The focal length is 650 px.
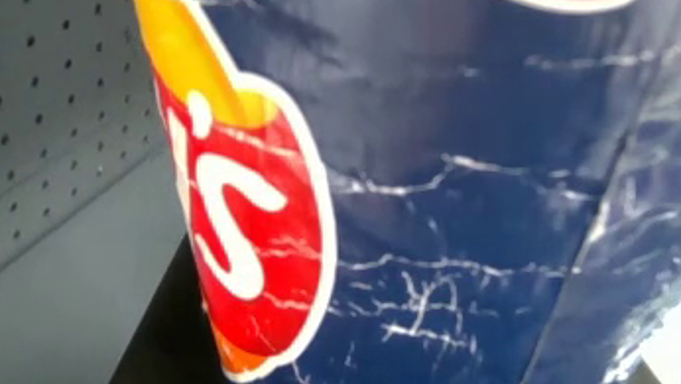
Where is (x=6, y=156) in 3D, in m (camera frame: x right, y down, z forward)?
(-0.175, -0.018, 0.327)

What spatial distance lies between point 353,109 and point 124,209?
418 millimetres

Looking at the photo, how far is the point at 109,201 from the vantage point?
1.421 feet

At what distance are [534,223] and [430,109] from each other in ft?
0.040

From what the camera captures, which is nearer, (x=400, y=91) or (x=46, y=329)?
(x=400, y=91)

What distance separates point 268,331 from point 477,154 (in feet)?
0.089

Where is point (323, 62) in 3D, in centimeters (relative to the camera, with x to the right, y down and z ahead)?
(-0.1, -0.9, 4.4)

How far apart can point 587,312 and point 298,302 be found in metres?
0.024

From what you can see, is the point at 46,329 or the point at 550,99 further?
the point at 46,329

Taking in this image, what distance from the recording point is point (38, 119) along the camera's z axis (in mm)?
339

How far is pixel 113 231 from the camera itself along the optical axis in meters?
0.418

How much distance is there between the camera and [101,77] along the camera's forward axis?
0.370 meters

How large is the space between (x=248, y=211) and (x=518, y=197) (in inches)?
0.84

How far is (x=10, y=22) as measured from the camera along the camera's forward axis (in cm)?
28.8

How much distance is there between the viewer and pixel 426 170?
0.154 ft

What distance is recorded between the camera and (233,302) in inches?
2.39

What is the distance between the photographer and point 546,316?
0.176 feet

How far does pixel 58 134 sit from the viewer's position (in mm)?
356

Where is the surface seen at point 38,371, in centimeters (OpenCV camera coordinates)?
(-16.2, 9.6, 33.4)
